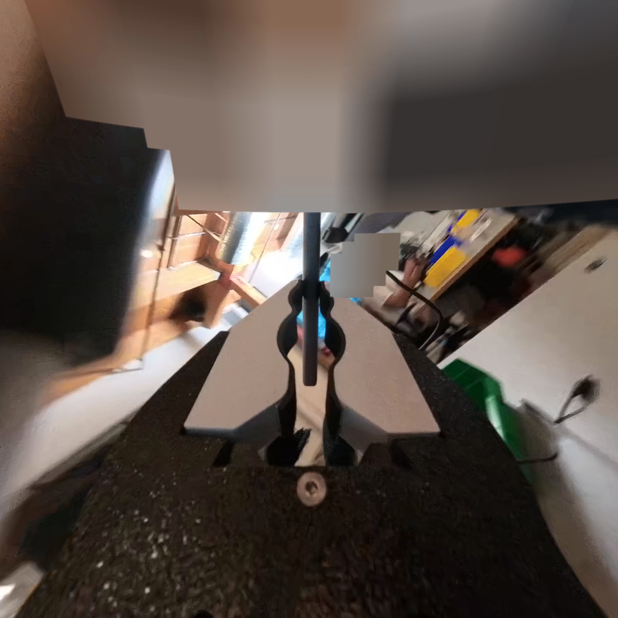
From the dark flat hub at column 309, row 334 to the white table at column 535, row 334 it is 58.3 cm.
The camera is separated from the white table at column 535, row 334 by 51.4 cm.
The z-distance from the camera to the dark flat hub at column 309, row 334 is 14.3 cm.
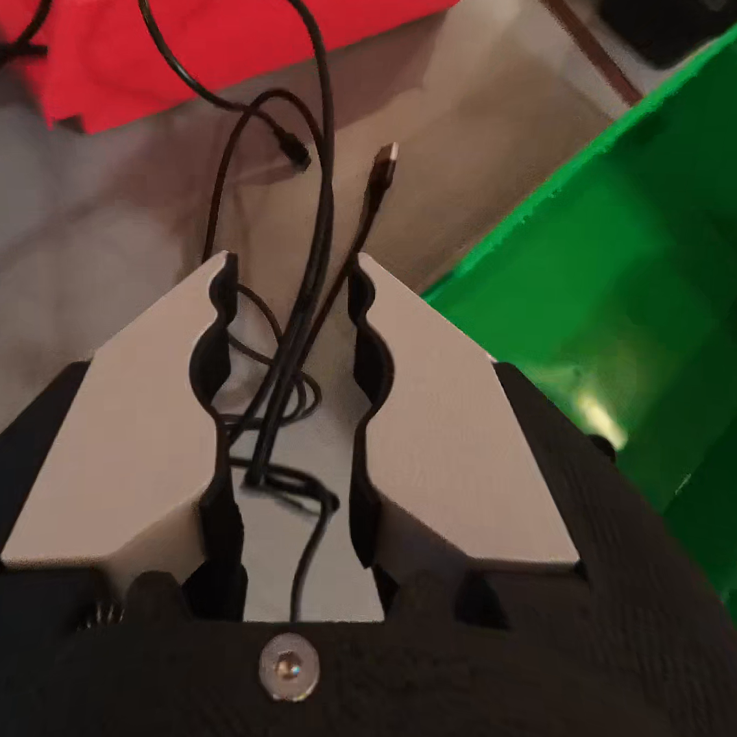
From the red bin at column 244, row 33 to the green bin at column 717, row 356 it is 35.4 cm.
The camera is separated from the green bin at column 717, row 356 by 38.1 cm.
The z-distance from the camera to the spot at column 628, row 599 is 6.8 cm.
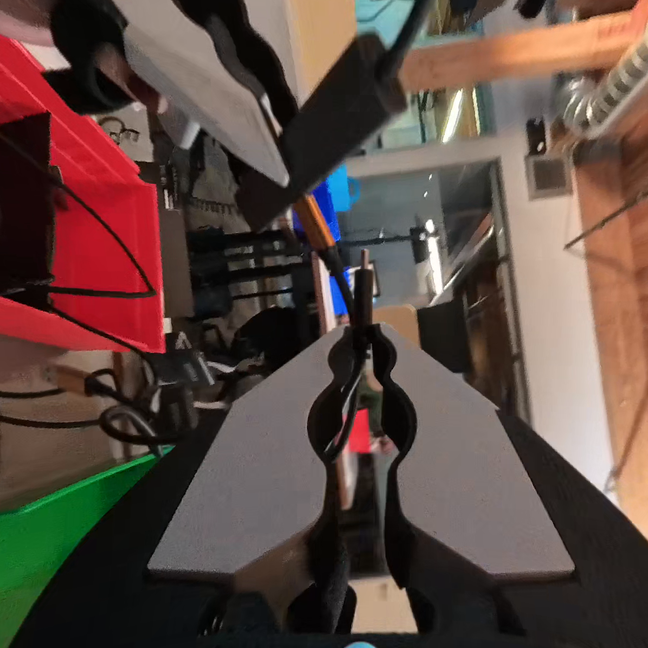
From the hub at column 334, row 117 to the spot at column 389, row 4 it is 507.0 cm.
The camera is separated from the hub at column 334, row 117 by 14.0 cm.
The z-distance from the camera to the green bin at column 13, row 568 is 40.1 cm.
